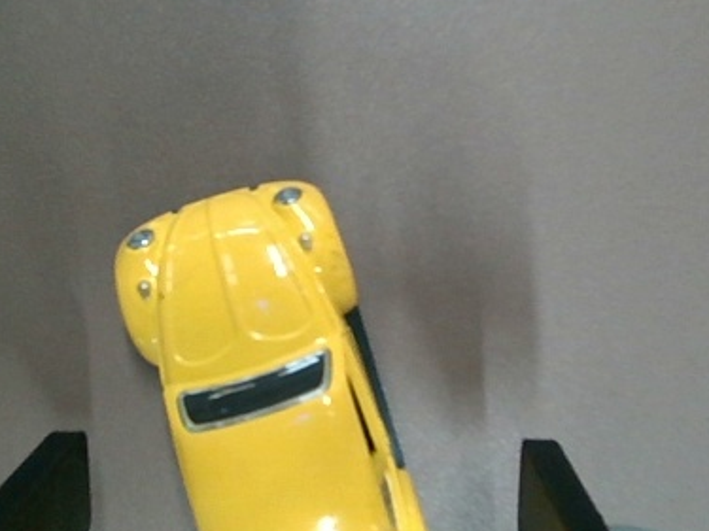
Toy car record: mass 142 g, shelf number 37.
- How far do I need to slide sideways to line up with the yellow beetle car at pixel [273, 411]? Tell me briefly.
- 4 mm to the left, roughly.
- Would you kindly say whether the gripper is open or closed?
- It is open.
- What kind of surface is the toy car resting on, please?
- A plain, greyish surface.
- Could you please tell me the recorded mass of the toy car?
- The toy car's recorded mass is 142 g.
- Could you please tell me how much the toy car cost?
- I'm sorry, but I can't tell the toy car's price from a photo.
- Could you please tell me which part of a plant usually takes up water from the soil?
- The roots.
